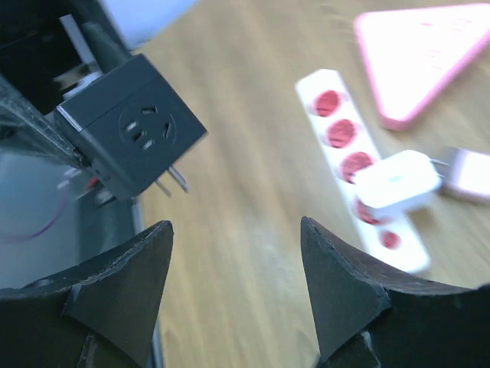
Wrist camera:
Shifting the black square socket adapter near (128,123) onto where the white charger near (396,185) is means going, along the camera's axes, 7 inches right, 1 inch down and 3 inches forward.
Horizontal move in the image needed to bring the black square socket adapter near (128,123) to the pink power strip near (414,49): right.
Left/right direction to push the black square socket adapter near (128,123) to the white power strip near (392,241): right.
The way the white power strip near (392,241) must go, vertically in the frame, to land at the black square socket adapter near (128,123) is up.
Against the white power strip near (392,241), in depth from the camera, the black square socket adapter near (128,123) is closer.
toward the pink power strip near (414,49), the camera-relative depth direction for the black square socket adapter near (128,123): farther
